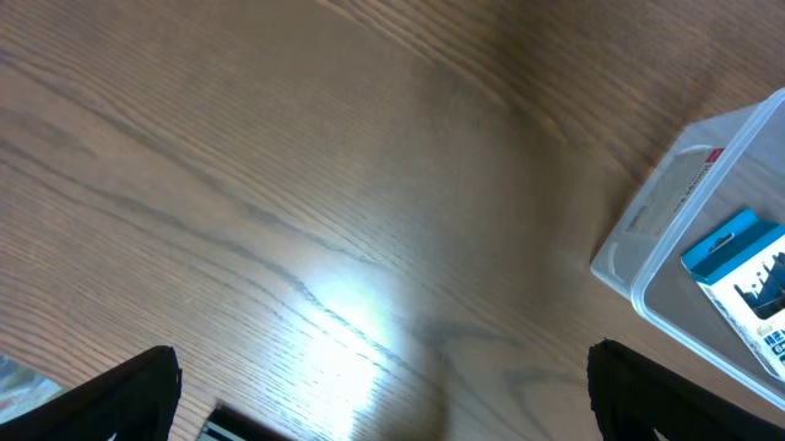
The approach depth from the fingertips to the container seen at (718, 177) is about 17.8 cm.
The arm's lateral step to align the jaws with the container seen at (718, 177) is 21.5 cm to the right.
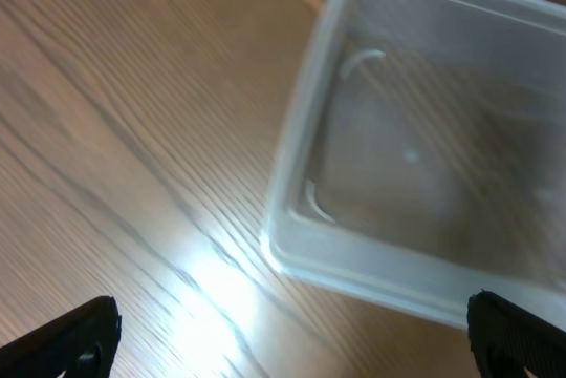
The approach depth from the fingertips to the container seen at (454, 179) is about 19.6 cm.
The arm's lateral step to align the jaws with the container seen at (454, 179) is 13.0 cm to the right.
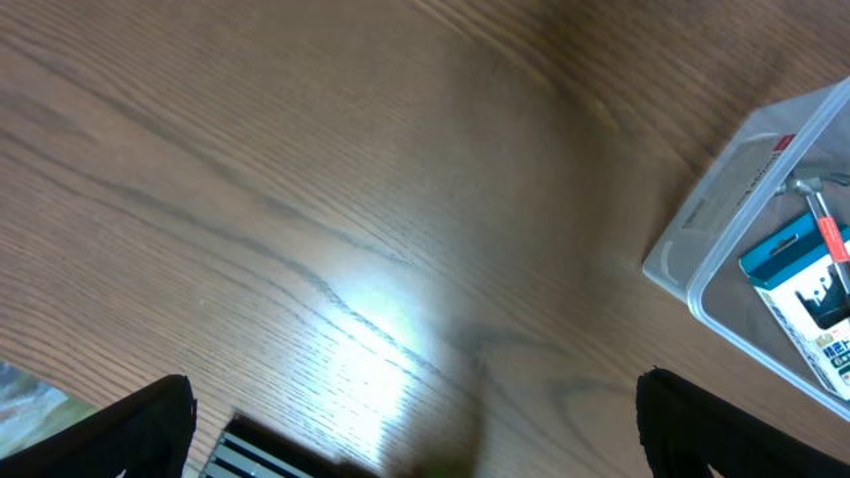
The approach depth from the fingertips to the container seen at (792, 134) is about 20.3 cm.
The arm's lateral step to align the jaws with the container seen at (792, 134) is 23.2 cm to the right.
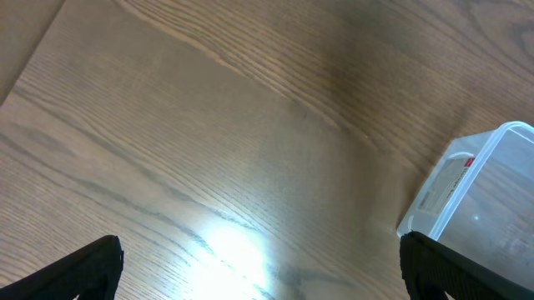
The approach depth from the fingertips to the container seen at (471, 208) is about 23.2 cm.
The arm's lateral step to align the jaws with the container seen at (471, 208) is 28.6 cm to the right.
